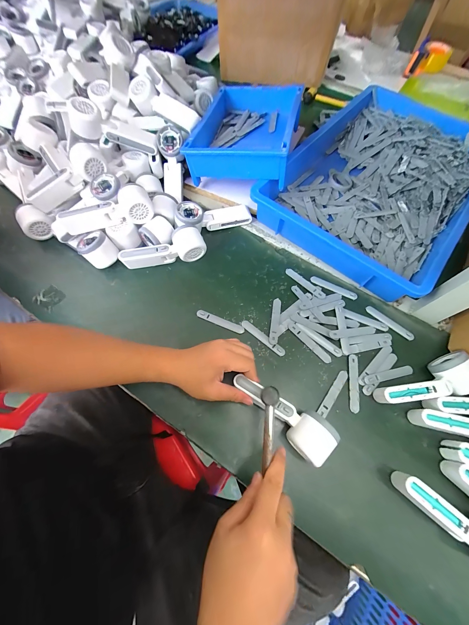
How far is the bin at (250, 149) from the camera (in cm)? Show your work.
Edges: (180, 149), (290, 149)
Real span ≈ 25.4 cm
Apparent span = 290 − 180 = 110 px
Focal length ≈ 230 px
Depth = focal length × real span / apparent span = 230 × 25.4 / 110 = 53.1 cm
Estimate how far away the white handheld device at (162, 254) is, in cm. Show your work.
Edges: (123, 265), (203, 238)
Real span ≈ 17.3 cm
Apparent span = √((203 − 123)² + (265 − 238)²) = 84 px
Depth = focal length × real span / apparent span = 230 × 17.3 / 84 = 47.4 cm
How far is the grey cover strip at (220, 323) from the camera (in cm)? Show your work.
Edges: (196, 312), (244, 331)
Real span ≈ 9.8 cm
Apparent span = √((244 − 196)² + (331 − 312)²) = 52 px
Depth = focal length × real span / apparent span = 230 × 9.8 / 52 = 43.3 cm
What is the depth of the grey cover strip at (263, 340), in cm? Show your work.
Edges: (242, 322), (284, 355)
Real span ≈ 10.0 cm
Apparent span = √((284 − 242)² + (355 − 322)²) = 53 px
Depth = focal length × real span / apparent span = 230 × 10.0 / 53 = 43.4 cm
